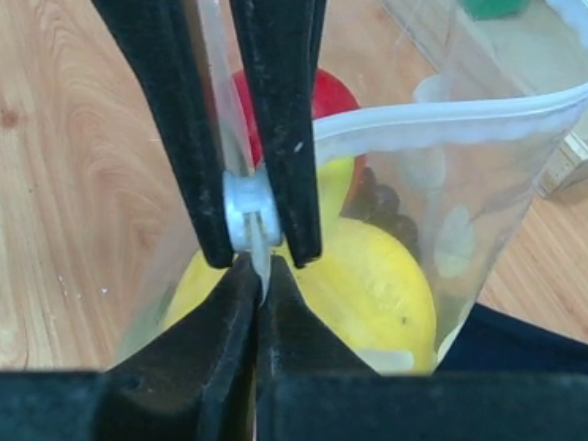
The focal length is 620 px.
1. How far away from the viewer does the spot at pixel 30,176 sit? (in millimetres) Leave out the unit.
390
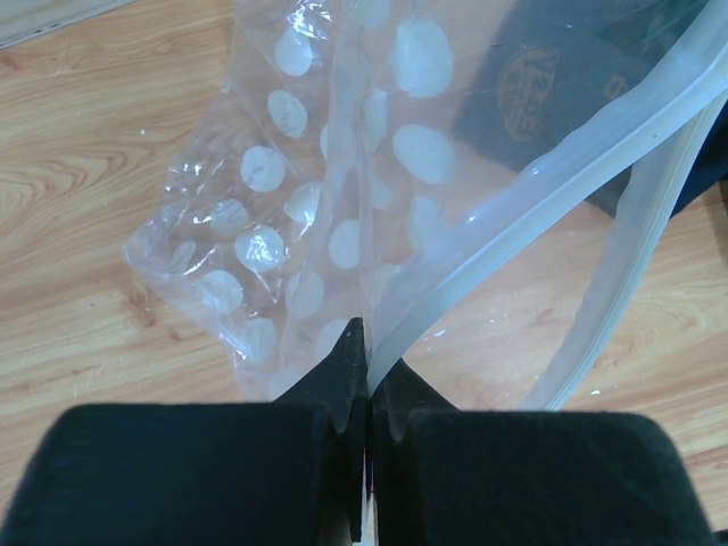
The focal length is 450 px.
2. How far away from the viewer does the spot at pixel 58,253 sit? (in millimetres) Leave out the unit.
302
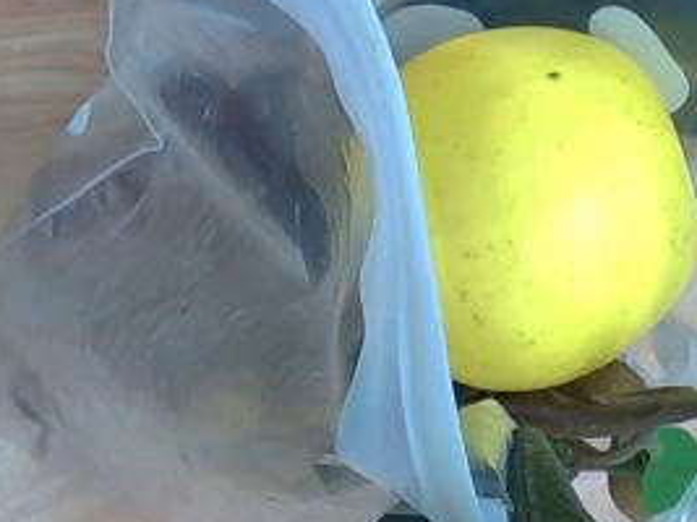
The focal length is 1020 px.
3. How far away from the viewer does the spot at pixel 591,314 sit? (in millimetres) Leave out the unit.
192
